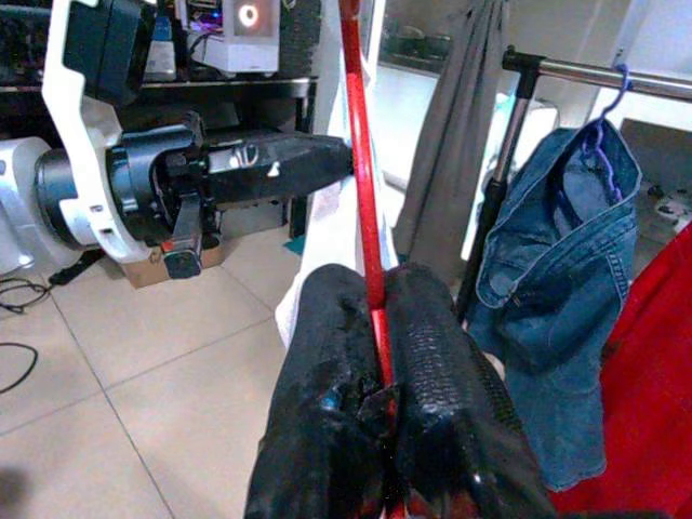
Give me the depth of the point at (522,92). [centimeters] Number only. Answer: 59.2
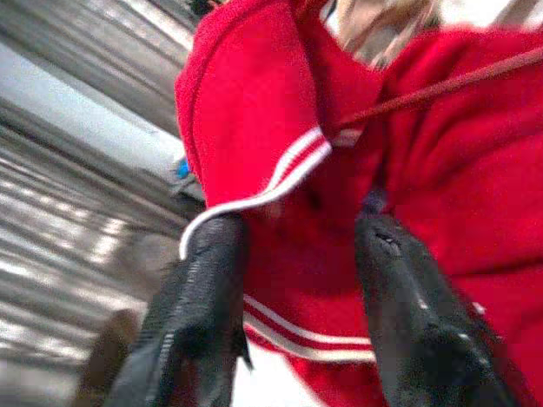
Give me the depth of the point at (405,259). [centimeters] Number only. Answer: 7.2
